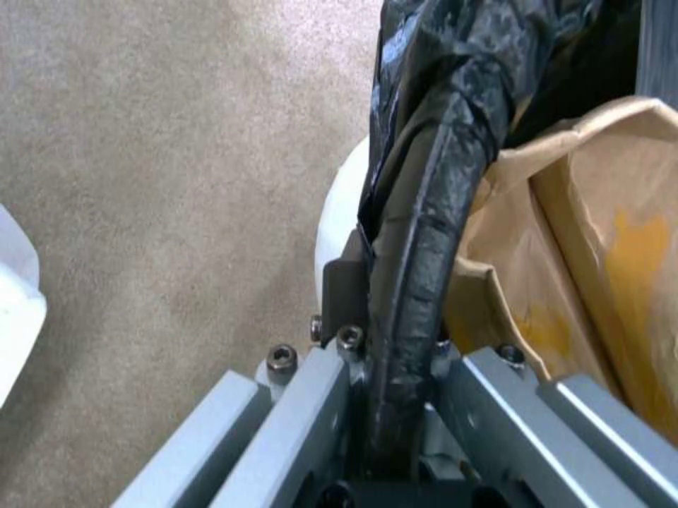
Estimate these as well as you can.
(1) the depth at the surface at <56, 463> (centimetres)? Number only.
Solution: 32.7
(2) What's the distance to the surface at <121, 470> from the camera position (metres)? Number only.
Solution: 0.345
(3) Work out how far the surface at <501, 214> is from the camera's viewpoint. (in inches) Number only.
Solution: 5.4
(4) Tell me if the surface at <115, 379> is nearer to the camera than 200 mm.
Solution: nope
